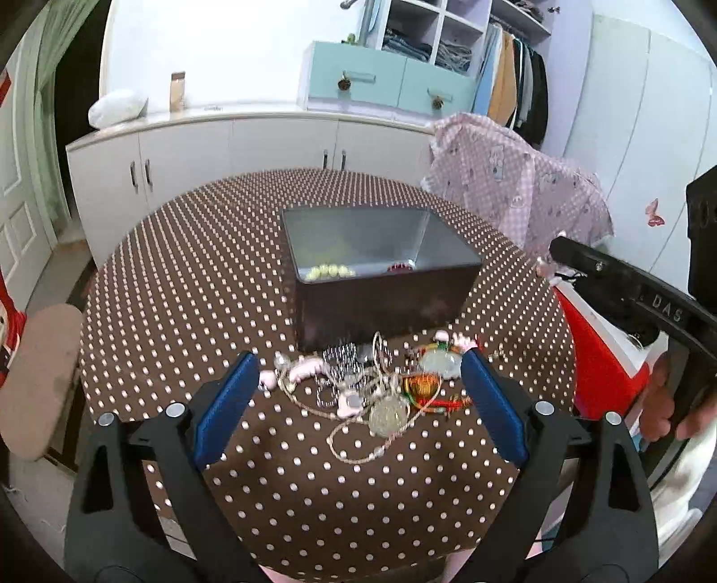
Question: Which is farther out, point (269, 351) or point (493, 126)?
Answer: Point (493, 126).

Question: Which is farther out, point (174, 471) or point (421, 413)?
Answer: Point (421, 413).

Question: Which is farther out, point (481, 69) or point (419, 458)?
Answer: Point (481, 69).

Question: What's the distance from my viewpoint to point (412, 441)?
Answer: 149 mm.

Question: Estimate the real-world distance between point (412, 441) and point (174, 471).
Answer: 144 mm.

Question: distance from point (421, 413) to point (269, 351)?
Answer: 114 mm.

Question: Let me check the distance from point (481, 69) to point (493, 126).
Answer: 302 mm.

